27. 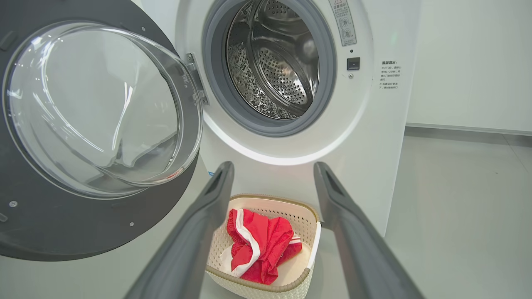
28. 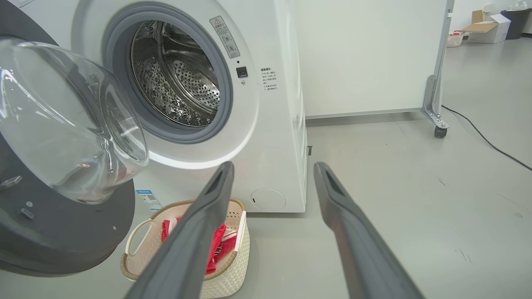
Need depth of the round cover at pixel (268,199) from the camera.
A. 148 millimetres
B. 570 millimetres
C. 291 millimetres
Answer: B
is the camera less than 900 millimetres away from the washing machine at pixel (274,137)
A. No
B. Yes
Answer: B
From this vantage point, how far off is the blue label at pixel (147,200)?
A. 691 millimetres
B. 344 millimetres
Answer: A
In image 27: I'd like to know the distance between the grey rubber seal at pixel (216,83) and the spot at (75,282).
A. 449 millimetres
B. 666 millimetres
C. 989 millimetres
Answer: B
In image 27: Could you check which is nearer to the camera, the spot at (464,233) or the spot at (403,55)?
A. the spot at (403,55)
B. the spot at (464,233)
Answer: A
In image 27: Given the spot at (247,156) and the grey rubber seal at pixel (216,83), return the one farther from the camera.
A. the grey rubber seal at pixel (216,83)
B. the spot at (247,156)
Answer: B
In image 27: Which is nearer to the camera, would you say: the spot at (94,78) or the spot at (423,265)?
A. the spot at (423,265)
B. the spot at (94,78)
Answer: B
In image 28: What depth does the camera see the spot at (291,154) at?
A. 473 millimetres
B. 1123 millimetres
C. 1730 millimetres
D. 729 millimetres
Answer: A
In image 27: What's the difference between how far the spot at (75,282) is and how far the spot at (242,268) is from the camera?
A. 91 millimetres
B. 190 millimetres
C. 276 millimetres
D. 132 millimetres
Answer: D
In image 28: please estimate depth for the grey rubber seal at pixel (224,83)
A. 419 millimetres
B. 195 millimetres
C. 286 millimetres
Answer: A
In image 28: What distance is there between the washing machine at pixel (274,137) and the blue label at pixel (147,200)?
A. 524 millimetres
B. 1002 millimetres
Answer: A
